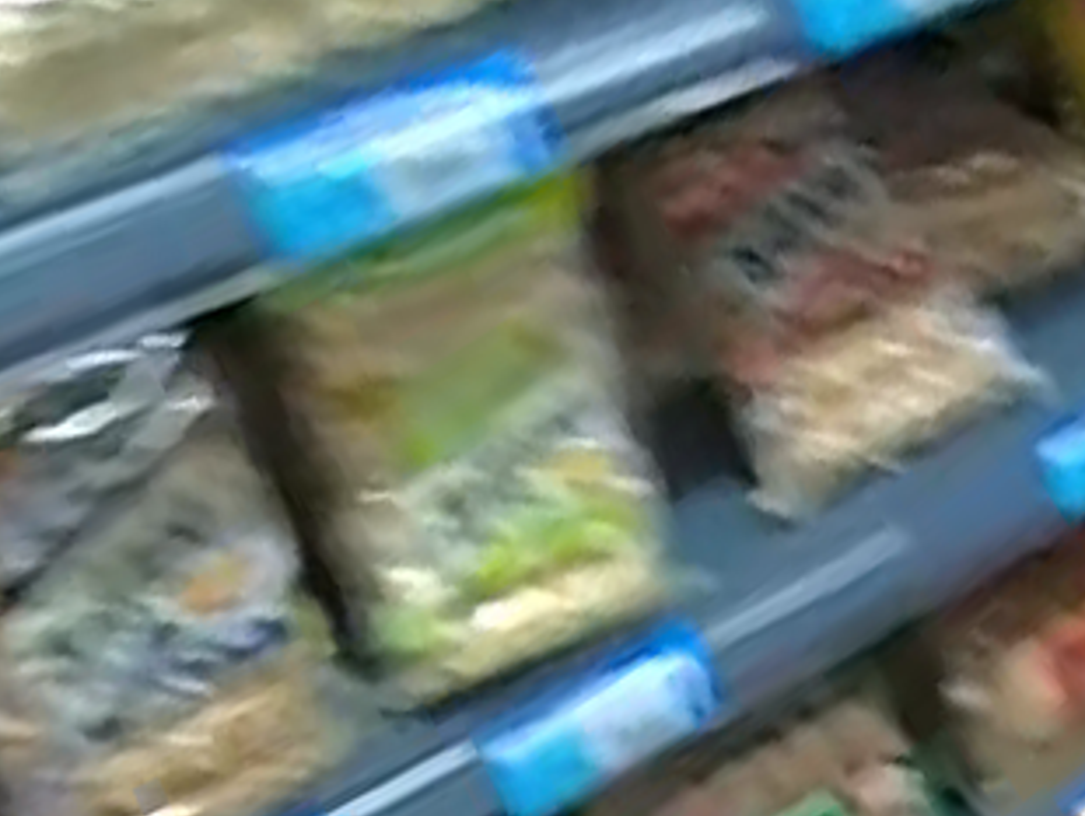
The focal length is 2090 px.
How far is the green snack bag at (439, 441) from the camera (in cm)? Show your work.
Opposite edges: (416, 234), (546, 658)
Physical span ≈ 17.0 cm
Span in the image = √((546 − 416)² + (658 − 234)²) = 443 px
Depth = focal length × physical span ÷ span in the image = 2090 × 17.0 ÷ 443 = 80.2 cm
